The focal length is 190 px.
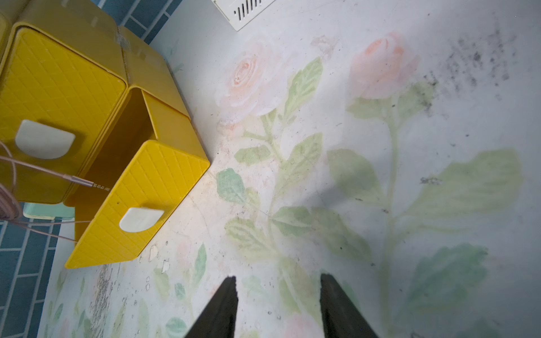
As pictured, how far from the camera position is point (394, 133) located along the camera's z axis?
12.5cm

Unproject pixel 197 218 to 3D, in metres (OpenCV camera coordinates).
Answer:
(-0.085, 0.045, 0.213)

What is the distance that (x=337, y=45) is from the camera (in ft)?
0.539

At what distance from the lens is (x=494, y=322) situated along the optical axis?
8.6cm

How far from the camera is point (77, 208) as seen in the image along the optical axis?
249mm

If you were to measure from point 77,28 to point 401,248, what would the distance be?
0.331m

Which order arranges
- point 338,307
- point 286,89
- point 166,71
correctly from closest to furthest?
point 338,307 → point 286,89 → point 166,71

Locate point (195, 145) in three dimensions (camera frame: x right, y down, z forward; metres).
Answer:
(-0.089, -0.032, 0.218)

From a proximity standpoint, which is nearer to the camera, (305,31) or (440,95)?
(440,95)

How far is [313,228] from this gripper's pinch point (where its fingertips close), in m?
0.055

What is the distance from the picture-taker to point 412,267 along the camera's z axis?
105mm

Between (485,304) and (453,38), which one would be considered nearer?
(485,304)

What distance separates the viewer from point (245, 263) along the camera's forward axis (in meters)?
0.164

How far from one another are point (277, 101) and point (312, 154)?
0.067 metres

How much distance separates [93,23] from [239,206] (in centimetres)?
27.3

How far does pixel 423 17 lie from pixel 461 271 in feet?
0.500

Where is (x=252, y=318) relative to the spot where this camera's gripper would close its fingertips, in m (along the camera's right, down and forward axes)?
(-0.017, 0.055, 0.055)

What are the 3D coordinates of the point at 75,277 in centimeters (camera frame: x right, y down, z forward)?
(-39.3, 19.0, 37.6)

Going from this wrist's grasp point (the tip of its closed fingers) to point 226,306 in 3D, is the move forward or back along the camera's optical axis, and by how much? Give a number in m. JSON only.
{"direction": "back", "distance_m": 0.018}

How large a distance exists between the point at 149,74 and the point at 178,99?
4.3cm

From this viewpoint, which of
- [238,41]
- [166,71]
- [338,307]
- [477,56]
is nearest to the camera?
[338,307]

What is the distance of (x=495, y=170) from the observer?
0.096 metres

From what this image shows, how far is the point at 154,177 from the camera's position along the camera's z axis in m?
0.192

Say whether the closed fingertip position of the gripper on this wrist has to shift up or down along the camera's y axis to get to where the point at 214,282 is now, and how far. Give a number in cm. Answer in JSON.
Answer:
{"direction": "down", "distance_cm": 4.4}

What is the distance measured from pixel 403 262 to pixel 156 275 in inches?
10.15

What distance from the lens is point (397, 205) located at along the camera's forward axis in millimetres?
116
